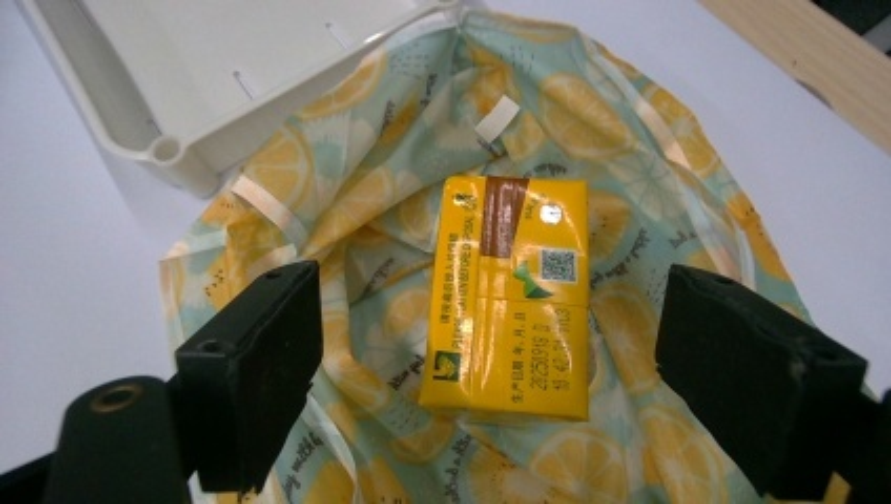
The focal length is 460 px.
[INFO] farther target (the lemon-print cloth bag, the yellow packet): The lemon-print cloth bag
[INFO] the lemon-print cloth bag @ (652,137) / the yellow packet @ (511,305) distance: 14.7 centimeters
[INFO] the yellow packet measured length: 6.2 centimeters
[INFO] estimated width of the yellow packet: 4.0 centimeters
